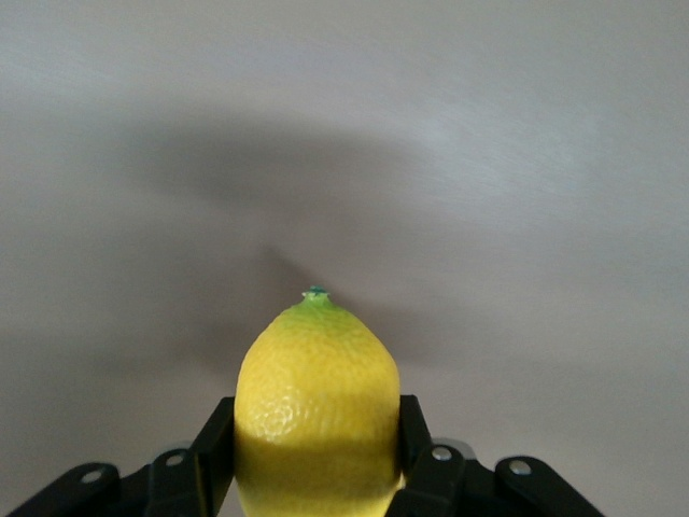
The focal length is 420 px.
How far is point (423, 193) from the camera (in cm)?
21.4
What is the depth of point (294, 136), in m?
0.211
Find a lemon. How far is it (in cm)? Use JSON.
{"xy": [317, 399], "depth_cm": 12.9}
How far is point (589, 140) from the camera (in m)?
0.204
